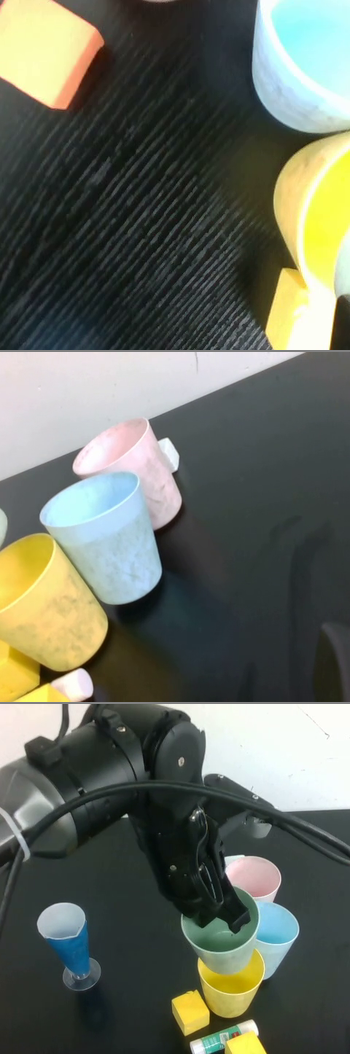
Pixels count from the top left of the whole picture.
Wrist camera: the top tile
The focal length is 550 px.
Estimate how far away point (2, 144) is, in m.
0.28
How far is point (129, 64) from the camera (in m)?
0.27
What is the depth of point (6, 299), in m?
0.28
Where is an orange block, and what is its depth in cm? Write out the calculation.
Position in the image: (40, 43)
Endpoints: (16, 87), (64, 7)
Apparent size = √((64 - 16)² + (87 - 7)²) = 93 px
Physical size ≈ 3.8 cm
Distance = focal length · physical size / apparent size = 550 · 3.8 / 93 = 22.5 cm
